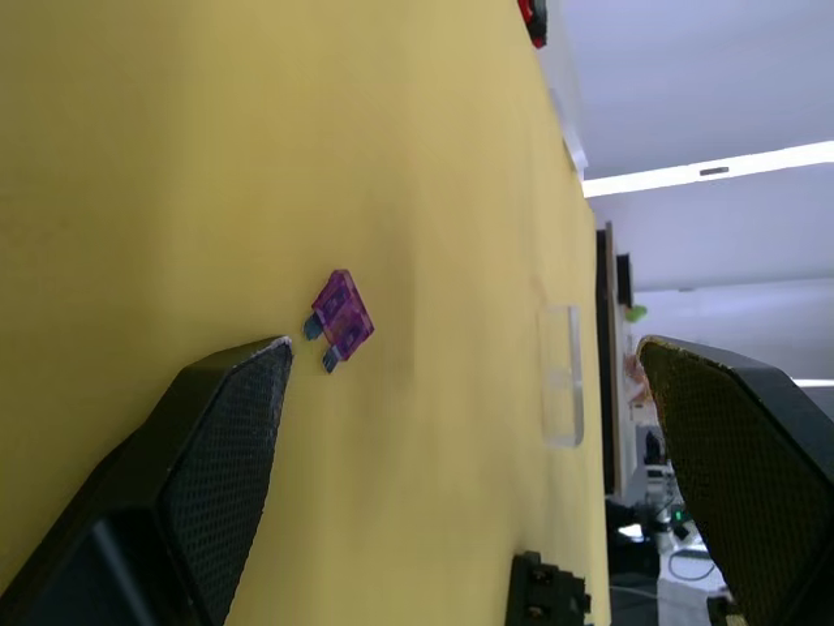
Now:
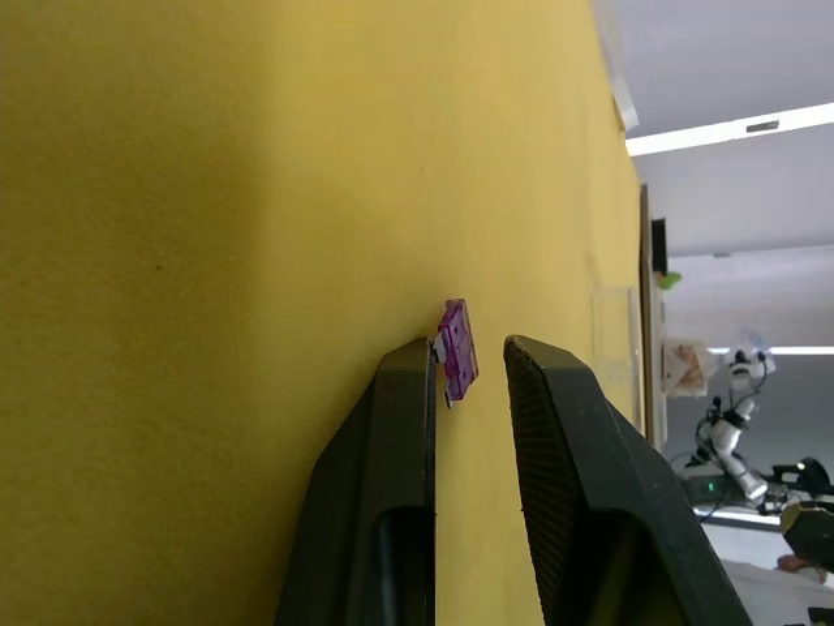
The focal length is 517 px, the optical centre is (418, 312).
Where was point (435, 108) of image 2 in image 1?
[383, 150]
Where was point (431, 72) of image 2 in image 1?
[380, 122]
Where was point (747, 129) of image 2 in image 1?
[700, 173]
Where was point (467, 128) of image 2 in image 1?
[411, 165]
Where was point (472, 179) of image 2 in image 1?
[415, 204]
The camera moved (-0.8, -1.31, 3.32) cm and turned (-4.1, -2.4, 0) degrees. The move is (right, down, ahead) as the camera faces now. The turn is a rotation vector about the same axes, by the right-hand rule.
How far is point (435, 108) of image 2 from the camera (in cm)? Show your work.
Same point in image 1: (383, 150)
Lens distortion: small
Without the rotation = (383, 150) rotated by (4.1, 2.4, 0) degrees = (404, 109)
Shift in x = 404 − 435 = -31 px
Pixels from centre = 404 − 418 = -14 px
Depth = (focal length × move right − pixels from centre × move ahead) ÷ shift = (517 × (-0.8) − (-14) × 3.32) ÷ (-31) = (-413.6 − (-46.48)) ÷ (-31) = -367.12 ÷ (-31) = 11.8 cm
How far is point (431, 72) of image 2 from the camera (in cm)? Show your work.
Same point in image 1: (380, 122)
Lens distortion: small
Without the rotation = (380, 122) rotated by (4.1, 2.4, 0) degrees = (401, 79)
Shift in x = 401 − 431 = -30 px
Pixels from centre = 401 − 418 = -17 px
Depth = (focal length × move right − pixels from centre × move ahead) ÷ shift = (517 × (-0.8) − (-17) × 3.32) ÷ (-30) = (-413.6 − (-56.44)) ÷ (-30) = -357.16 ÷ (-30) = 11.9 cm
